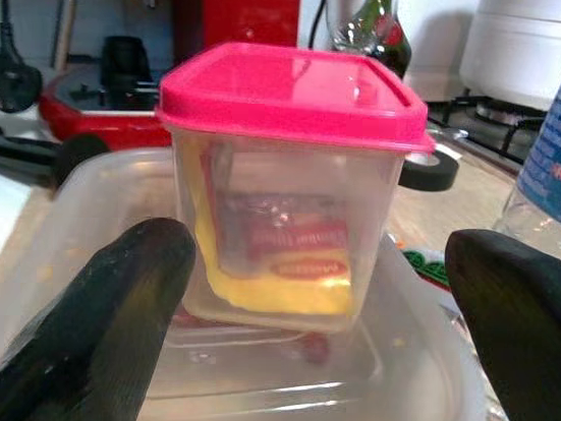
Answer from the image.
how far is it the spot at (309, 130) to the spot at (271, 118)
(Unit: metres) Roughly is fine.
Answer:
0.01 m
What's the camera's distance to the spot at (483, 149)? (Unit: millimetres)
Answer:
441 mm
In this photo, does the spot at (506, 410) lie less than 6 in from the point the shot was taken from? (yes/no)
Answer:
yes
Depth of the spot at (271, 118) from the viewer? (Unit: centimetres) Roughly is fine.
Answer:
11 cm
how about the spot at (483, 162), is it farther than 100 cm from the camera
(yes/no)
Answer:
no
